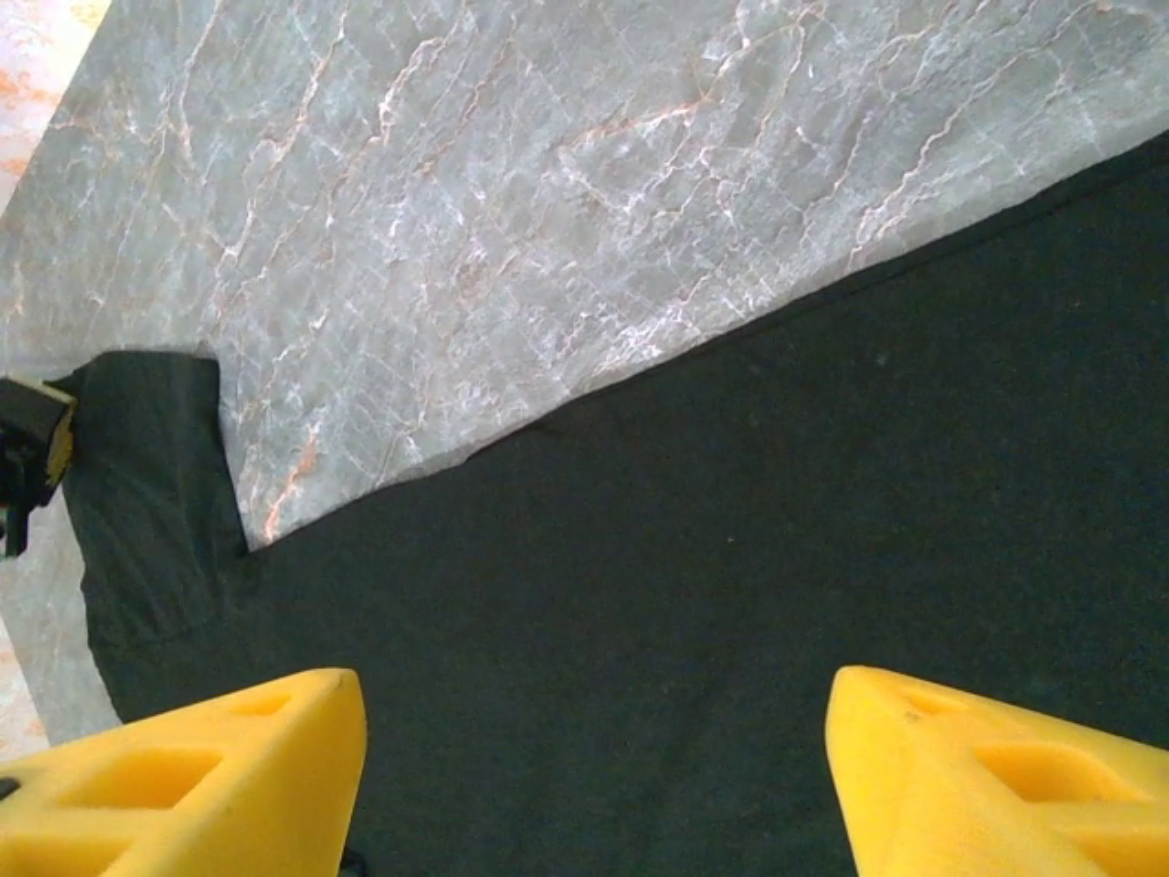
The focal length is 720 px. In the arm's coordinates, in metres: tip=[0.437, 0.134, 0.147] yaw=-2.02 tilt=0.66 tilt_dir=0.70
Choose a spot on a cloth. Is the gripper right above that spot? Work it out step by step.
Cloth: at (598, 622)
Going straight down, the gripper lands at: (861, 488)
Error right in the image: about -0.085 m
Error up in the image: about -0.062 m
Image right, in the arm's axes = (cos(yaw), sin(yaw)) = (cos(-2.02), sin(-2.02)) = (-0.434, -0.901)
Image up, in the arm's axes = (-sin(yaw), cos(yaw)) = (0.901, -0.434)
Move = error right * image right + error up * image up = -0.085 * (-0.434, -0.901) + (-0.062) * (0.901, -0.434) = (-0.019, 0.103) m
New position = tip + move = (0.437, 0.134) + (-0.019, 0.103) = (0.418, 0.237) m
Length of the move = sqrt((-0.019)^2 + 0.103^2) = 0.105 m
Lined up (within 0.02 m)? 0.105 >= 0.02, so no
